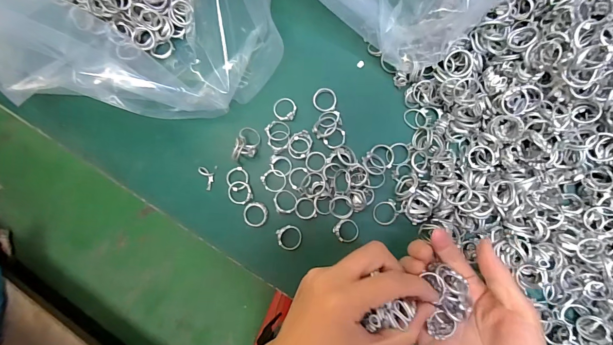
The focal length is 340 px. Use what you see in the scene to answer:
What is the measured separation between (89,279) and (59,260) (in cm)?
10.6

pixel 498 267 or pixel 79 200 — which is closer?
pixel 498 267

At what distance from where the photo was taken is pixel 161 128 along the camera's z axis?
0.322 meters

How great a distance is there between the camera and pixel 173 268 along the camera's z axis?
1070mm

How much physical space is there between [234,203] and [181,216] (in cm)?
5.5

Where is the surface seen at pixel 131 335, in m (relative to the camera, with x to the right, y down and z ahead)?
(-0.529, 0.494, 1.016)

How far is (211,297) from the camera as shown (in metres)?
1.044

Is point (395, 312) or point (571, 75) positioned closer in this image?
point (395, 312)

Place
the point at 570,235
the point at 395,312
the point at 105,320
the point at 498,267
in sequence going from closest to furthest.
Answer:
the point at 395,312 → the point at 498,267 → the point at 570,235 → the point at 105,320

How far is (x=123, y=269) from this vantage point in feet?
3.490

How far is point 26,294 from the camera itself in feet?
2.781

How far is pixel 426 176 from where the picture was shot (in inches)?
11.74

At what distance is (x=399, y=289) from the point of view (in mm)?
207

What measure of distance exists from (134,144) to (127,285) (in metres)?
0.916

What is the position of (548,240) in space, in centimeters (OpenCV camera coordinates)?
(19.8, 5.5, 27.4)

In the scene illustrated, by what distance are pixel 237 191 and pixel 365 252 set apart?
14.1cm

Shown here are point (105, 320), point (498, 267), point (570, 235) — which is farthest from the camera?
point (105, 320)

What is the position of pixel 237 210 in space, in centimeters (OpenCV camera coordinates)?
(-6.4, 3.6, 31.3)

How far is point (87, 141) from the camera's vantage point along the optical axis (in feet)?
1.084

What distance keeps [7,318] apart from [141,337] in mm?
334

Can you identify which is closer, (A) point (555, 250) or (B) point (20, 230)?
(A) point (555, 250)

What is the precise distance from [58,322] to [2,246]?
0.396 m

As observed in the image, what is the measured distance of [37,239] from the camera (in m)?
1.071
